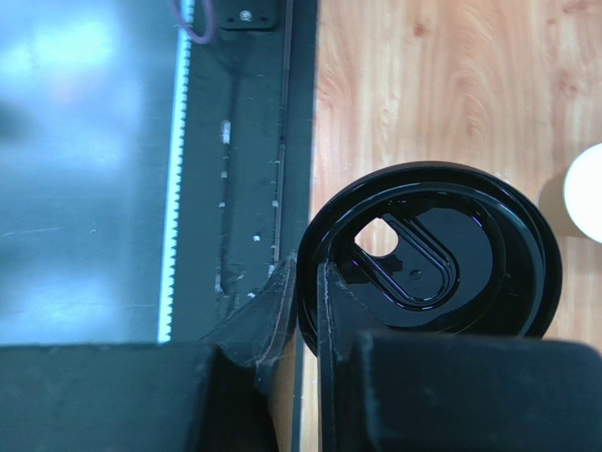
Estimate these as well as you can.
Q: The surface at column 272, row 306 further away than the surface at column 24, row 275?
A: nope
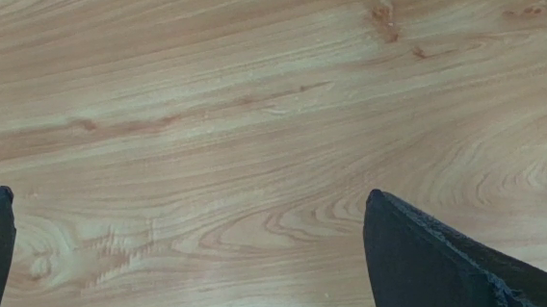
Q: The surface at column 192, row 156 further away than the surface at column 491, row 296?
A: yep
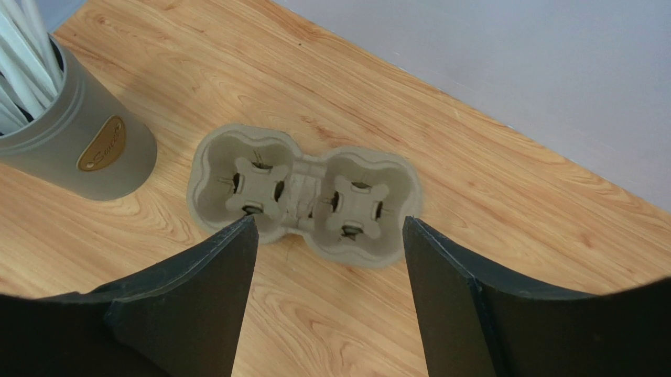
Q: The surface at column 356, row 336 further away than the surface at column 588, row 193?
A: nope
